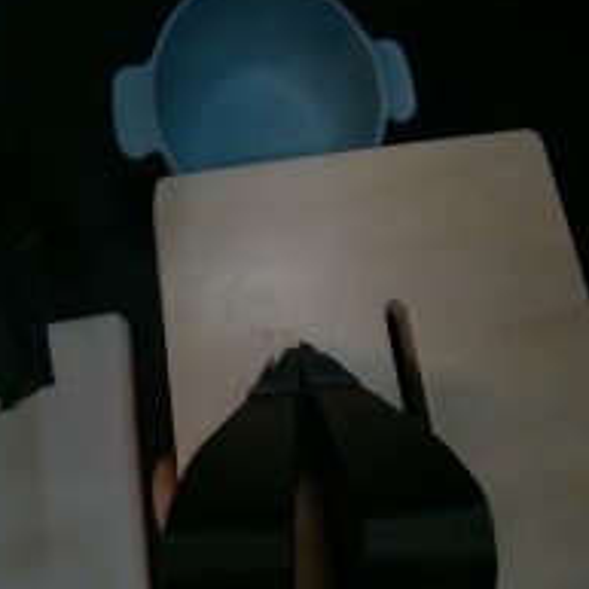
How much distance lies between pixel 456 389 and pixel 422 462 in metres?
0.066

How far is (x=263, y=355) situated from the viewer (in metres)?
0.135

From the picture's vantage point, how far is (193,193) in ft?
0.474

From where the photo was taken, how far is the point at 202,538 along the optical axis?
70 mm

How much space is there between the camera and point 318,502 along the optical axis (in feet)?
0.393

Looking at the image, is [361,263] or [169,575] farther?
[361,263]

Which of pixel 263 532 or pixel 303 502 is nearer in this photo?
pixel 263 532

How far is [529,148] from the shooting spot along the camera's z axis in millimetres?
169

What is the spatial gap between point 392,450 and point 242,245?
7.4 centimetres

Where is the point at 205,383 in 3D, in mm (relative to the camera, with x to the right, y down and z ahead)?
(-24, 18, 130)

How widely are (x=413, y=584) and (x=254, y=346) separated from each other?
0.074 meters

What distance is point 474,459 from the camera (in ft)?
0.450

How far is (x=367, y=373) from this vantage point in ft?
0.455

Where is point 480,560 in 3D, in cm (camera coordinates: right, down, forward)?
(2.8, 3.0, 7.1)

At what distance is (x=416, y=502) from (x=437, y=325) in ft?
0.258

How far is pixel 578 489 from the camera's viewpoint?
14.0 centimetres

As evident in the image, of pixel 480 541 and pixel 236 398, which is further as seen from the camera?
pixel 236 398
